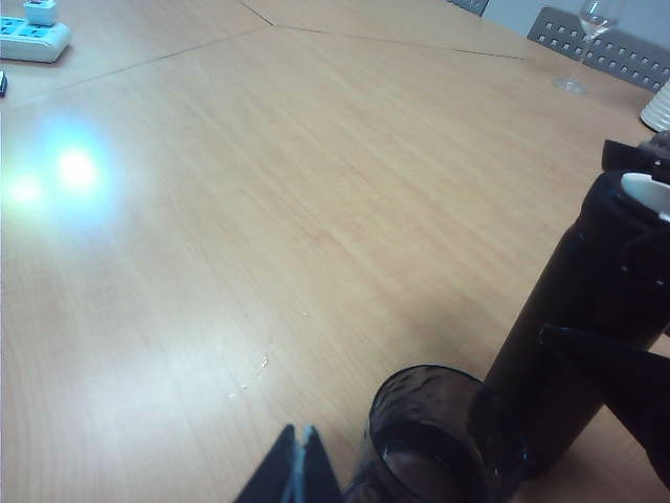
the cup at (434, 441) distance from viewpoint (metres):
0.290
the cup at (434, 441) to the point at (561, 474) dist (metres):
0.104
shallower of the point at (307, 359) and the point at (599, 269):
point at (599, 269)
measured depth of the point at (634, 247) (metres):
0.206
